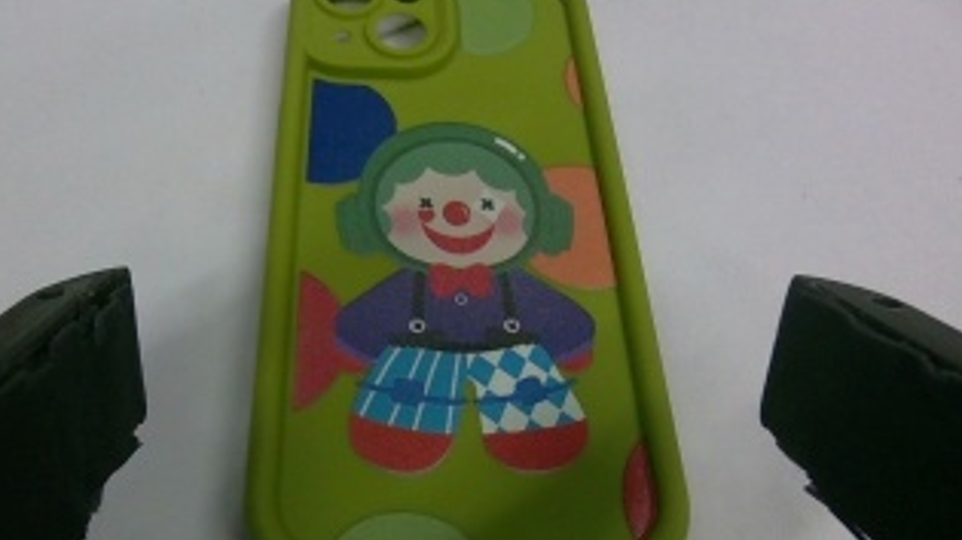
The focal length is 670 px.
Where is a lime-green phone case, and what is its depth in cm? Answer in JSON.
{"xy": [465, 471], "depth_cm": 11.4}
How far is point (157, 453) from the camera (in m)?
0.124
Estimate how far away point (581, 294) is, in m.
0.131
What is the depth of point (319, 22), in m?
0.161
